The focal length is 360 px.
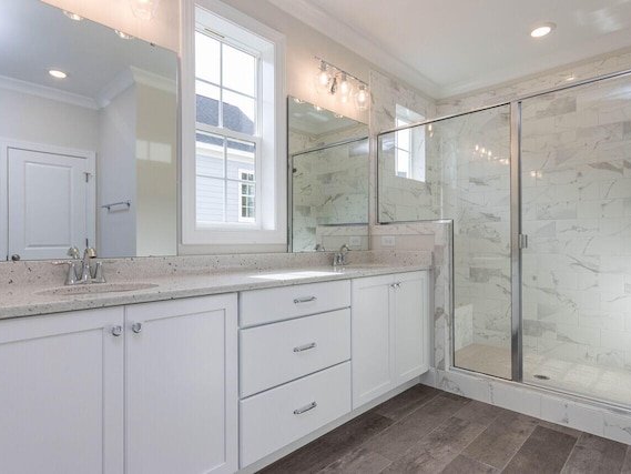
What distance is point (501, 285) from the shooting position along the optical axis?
2.83 meters

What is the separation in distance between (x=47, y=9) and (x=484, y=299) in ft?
10.6

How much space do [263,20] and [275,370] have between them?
2.08 m

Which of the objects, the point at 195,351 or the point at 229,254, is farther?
the point at 229,254

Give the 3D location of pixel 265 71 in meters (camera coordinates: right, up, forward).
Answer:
(-0.33, 1.09, 2.38)

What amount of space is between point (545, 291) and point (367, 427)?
196cm

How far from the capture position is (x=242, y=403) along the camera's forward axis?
1417 millimetres

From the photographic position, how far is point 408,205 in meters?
3.08

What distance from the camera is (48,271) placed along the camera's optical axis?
1.46 meters

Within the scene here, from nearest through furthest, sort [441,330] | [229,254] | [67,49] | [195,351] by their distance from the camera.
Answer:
[195,351], [67,49], [229,254], [441,330]

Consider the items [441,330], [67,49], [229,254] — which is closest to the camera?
[67,49]

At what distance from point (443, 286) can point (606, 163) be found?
1.63 metres

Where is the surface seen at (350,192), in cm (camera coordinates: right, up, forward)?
(29, 36, 295)

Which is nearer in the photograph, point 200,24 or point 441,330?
point 200,24

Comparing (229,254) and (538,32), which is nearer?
(229,254)

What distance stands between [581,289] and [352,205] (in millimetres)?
1903

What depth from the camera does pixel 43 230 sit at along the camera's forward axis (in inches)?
58.2

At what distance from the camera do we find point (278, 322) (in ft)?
5.11

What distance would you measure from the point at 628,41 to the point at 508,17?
1045 mm

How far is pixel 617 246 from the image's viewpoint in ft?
8.90

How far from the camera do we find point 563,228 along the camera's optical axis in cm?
294

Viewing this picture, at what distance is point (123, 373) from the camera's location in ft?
3.62

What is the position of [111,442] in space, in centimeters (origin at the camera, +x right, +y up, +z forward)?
(-62, -62, 108)
